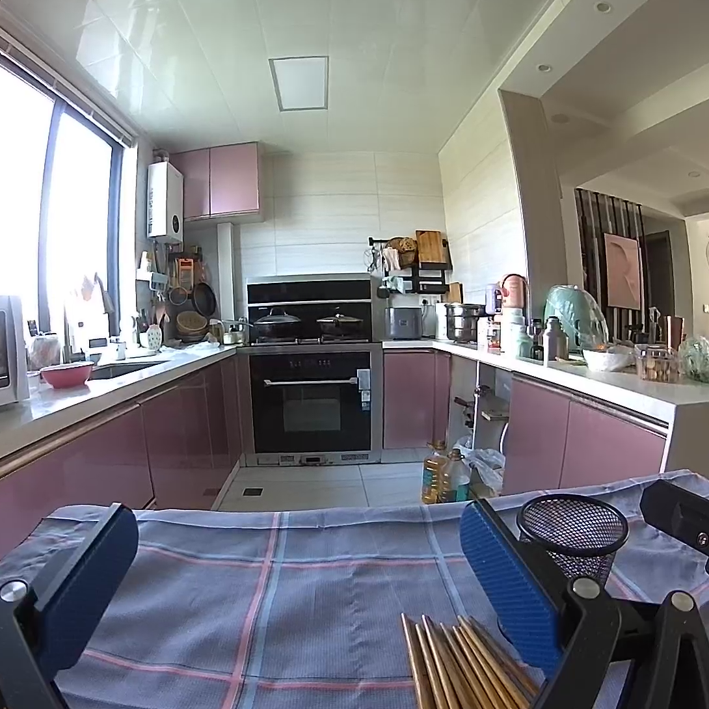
the oven at (313, 398) width, estimated ... 2.7 ft
depth reading for the oven at (313, 398) ... 8.2 ft
camera depth of the blue-grey cloth ... 0.7 ft
the oven at (313, 398) distance from the blue-grey cloth at (241, 677) ... 7.5 ft
